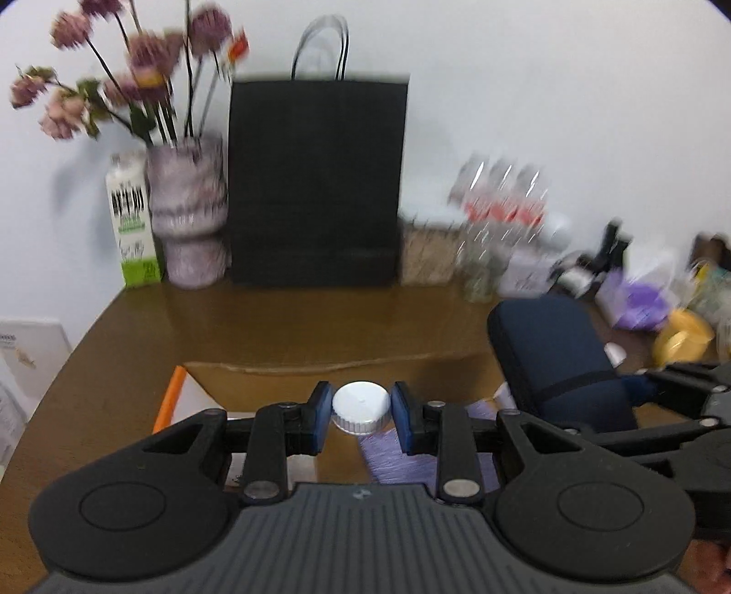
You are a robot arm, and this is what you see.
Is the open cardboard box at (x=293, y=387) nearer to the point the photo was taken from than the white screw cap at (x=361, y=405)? No
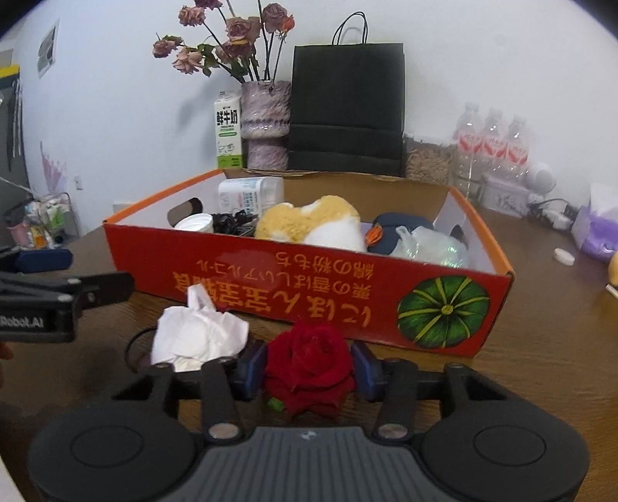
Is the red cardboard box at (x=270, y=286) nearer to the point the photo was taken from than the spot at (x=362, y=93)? Yes
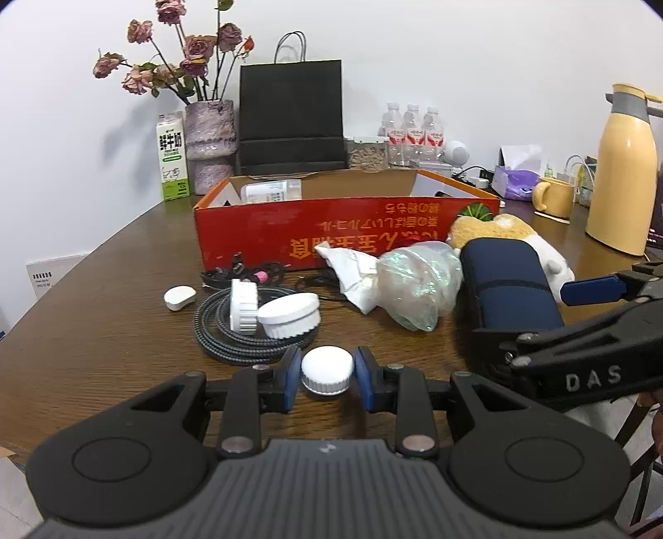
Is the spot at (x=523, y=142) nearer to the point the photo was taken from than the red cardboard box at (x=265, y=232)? No
